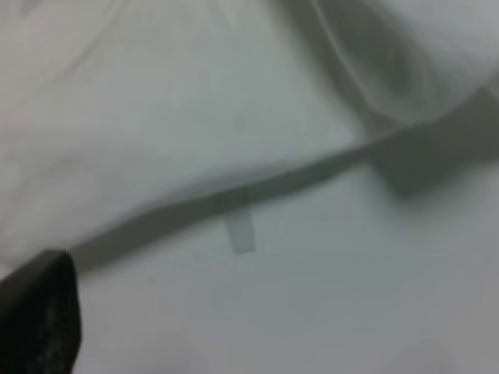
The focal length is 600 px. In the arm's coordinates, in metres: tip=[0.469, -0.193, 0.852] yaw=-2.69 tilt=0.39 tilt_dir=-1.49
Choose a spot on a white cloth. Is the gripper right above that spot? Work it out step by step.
White cloth: pixel (146, 74)
Going straight down, the gripper lands at: (260, 216)
Error right in the picture ≈ -0.040 m
Error up in the picture ≈ 0.049 m
Picture right, in the arm's axes = (cos(yaw), sin(yaw)) = (cos(-2.69), sin(-2.69)) = (-0.900, -0.436)
Picture up, in the arm's axes = (-sin(yaw), cos(yaw)) = (0.436, -0.900)
Move = error right × picture right + error up × picture up = -0.040 × (-0.900, -0.436) + 0.049 × (0.436, -0.900) = (0.057, -0.027) m
Goal = tip + move = (0.469, -0.193) + (0.057, -0.027) = (0.526, -0.220) m
Distance to move = √(0.057² + (-0.027)²) = 0.063 m
Lined up (within 0.02 m)? 0.063 ≥ 0.02, so no
